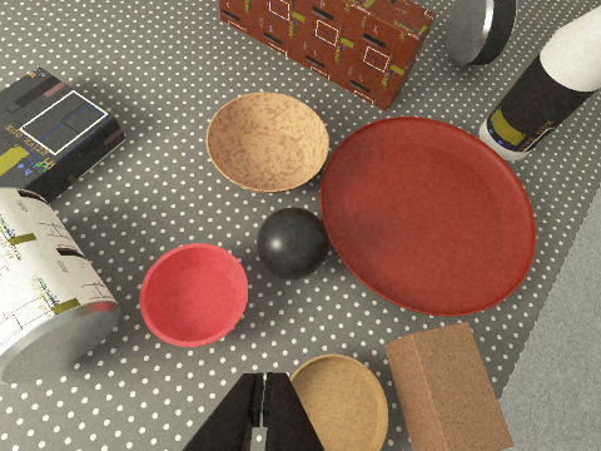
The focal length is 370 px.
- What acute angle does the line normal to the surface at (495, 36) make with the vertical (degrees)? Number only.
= 70
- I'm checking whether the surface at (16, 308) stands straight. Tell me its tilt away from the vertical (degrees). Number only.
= 88
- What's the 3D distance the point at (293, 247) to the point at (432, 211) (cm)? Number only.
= 16
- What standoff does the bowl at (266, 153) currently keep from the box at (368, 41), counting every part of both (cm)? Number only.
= 8
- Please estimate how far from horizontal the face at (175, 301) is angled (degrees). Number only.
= 0
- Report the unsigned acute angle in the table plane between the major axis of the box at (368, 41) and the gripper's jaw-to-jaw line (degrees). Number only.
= 33
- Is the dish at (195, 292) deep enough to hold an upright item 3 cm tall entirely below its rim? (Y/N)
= N
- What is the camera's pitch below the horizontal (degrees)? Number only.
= 65
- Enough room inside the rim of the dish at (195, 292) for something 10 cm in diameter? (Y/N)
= N
